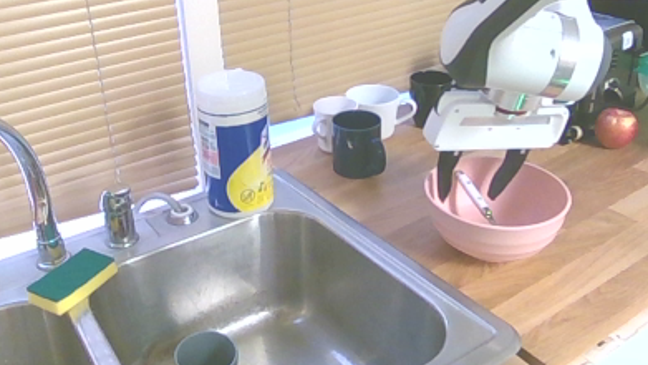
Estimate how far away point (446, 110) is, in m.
0.835
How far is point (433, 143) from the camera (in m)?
0.856
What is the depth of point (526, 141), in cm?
89.5
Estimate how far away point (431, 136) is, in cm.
85.7
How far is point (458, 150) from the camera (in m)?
0.882
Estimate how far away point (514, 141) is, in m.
0.889
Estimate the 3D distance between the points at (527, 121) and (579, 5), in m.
0.199
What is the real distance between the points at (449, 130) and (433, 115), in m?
0.029
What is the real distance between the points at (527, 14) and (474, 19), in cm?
6.9
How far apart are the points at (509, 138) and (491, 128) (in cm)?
3.8
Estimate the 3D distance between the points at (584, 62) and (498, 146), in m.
0.218
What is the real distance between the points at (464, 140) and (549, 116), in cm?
12.5
